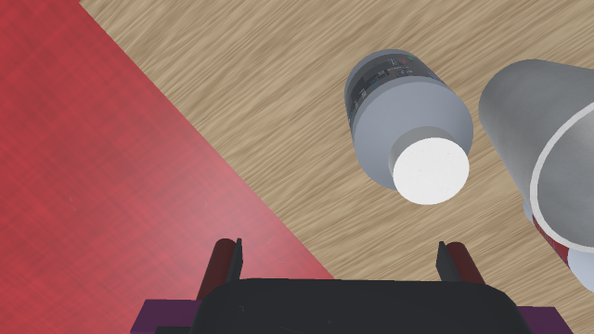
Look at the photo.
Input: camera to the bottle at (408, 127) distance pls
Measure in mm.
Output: 185 mm
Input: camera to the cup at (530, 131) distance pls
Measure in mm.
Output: 198 mm
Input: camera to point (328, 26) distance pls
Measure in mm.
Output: 263 mm
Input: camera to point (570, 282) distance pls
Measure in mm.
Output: 338 mm
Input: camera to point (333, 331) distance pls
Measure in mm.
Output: 75 mm
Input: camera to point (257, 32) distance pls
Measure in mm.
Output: 266 mm
